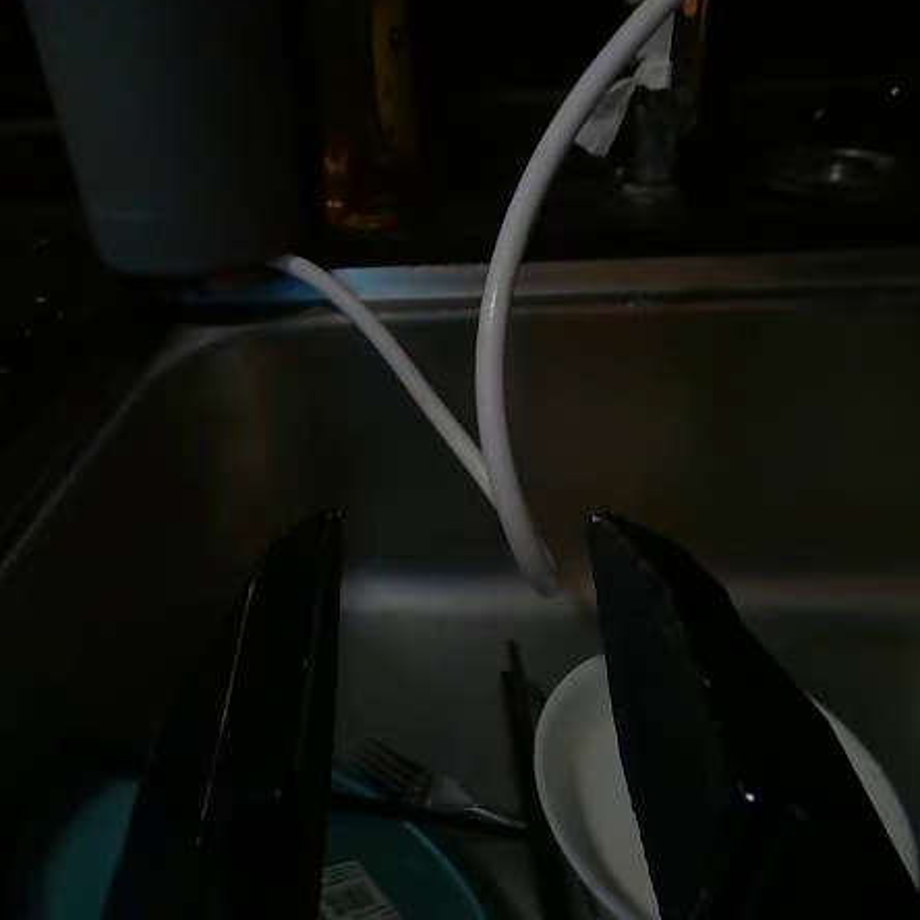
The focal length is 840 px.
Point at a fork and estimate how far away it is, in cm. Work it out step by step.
Pixel: (405, 780)
Edge pixels: (357, 754), (488, 822)
Size in pixels = sqrt((488 - 357)^2 + (822 - 754)^2) = 148 px
Real size ≈ 7.7 cm
Distance = focal length * real size / size in pixels = 840 * 7.7 / 148 = 43.7 cm
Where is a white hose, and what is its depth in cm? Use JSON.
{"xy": [492, 330], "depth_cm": 30.8}
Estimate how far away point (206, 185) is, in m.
0.394
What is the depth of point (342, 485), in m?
0.476
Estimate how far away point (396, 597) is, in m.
0.507
